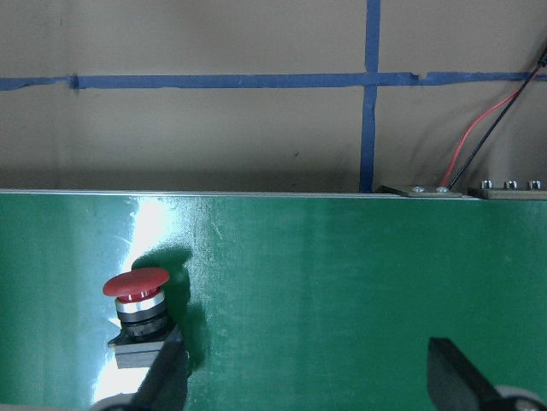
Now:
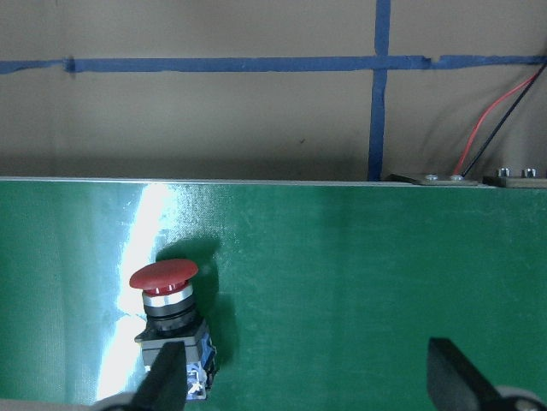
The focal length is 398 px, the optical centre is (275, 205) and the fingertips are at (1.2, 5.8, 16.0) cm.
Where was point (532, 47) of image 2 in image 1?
[515, 64]
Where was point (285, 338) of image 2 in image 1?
[254, 342]
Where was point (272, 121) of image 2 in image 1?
[266, 135]
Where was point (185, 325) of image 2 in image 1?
[157, 331]
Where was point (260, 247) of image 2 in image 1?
[229, 255]
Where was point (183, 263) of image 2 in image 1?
[155, 271]
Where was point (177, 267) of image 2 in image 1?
[149, 275]
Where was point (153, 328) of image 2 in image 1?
[126, 333]
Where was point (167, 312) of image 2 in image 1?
[139, 318]
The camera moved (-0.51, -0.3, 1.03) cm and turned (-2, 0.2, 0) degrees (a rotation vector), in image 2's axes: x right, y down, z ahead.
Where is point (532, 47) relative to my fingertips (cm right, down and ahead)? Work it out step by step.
In image 1: (515, 64)
Lens distortion: small
With the camera's turn undone = (515, 64) rotated by (2, -0.2, 0) degrees = (516, 48)
Parallax in x = 516 - 532 = -16 px
Pixels from centre = 516 - 275 = 241 px
Depth = (focal length · move right - pixels from centre · move ahead) / parallax = (398 · (-0.51) - 241 · 1.03) / (-16) = (-202.98 - 248.23) / (-16) = -451.21 / (-16) = 28.2 cm
Right of the camera = (x - centre x) · depth / focal length = (532 - 275) · 28.2 / 398 = 18.2 cm
Down from the camera = (y - centre y) · depth / focal length = (47 - 205) · 28.2 / 398 = -11.2 cm
From the fingertips = (right, down, depth) - fingertips = (18.2, -11.2, 28.2) - (1.2, 5.8, 16.0) = (17.0, -17.0, 12.2) cm
Between the fingers? no
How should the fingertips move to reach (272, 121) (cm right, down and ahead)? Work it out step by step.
In image 1: (266, 135)
Lens distortion: small
With the camera's turn undone = (266, 135) rotated by (2, -0.2, 0) degrees = (265, 121)
Parallax in x = 265 - 272 = -7 px, too small to triangulate
Depth ≈ 30.2 cm
Right of the camera = (x - centre x) · depth / focal length = (272 - 275) · 30.2 / 398 = -0.2 cm
Down from the camera = (y - centre y) · depth / focal length = (121 - 205) · 30.2 / 398 = -6.4 cm
From the fingertips = (right, down, depth) - fingertips = (-0.2, -6.4, 30.2) - (1.2, 5.8, 16.0) = (-1.4, -12.2, 14.2) cm
Between the fingers? no
